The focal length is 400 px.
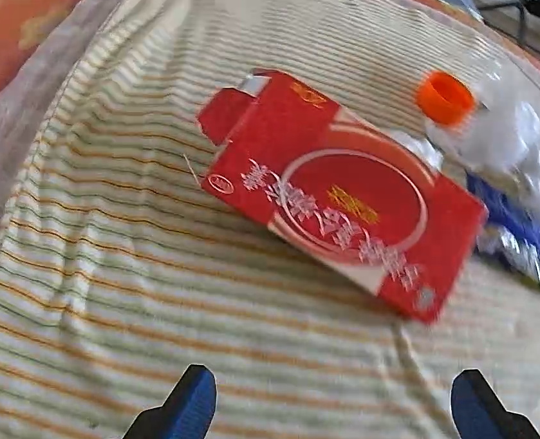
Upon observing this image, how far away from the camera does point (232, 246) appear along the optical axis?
20.3 cm

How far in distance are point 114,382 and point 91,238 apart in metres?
0.072

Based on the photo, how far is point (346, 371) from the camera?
182 mm

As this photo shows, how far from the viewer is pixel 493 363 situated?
0.198 meters

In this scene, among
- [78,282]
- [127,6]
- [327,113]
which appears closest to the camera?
[78,282]

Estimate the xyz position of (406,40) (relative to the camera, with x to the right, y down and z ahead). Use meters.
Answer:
(0.129, -0.185, 0.355)

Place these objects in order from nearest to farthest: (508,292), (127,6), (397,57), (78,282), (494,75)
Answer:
(78,282) → (508,292) → (127,6) → (397,57) → (494,75)

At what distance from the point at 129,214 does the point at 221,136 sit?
0.061 metres

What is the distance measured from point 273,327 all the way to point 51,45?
279mm

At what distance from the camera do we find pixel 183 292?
0.608 feet

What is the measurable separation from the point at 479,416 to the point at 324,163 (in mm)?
137

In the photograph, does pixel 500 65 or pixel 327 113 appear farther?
pixel 500 65

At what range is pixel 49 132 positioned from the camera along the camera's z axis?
0.211 metres

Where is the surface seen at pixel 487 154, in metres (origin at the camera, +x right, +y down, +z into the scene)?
(0.143, -0.048, 0.236)

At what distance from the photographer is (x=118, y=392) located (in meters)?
0.157

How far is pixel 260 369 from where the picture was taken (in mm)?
175

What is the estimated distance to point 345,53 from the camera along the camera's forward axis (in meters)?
0.315

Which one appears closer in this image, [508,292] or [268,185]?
[268,185]

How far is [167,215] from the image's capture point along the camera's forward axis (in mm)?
204

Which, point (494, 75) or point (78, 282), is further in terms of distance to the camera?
point (494, 75)

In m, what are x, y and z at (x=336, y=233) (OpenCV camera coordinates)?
(0.031, 0.007, 0.185)

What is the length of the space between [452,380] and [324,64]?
246mm

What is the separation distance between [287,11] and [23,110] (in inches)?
9.38
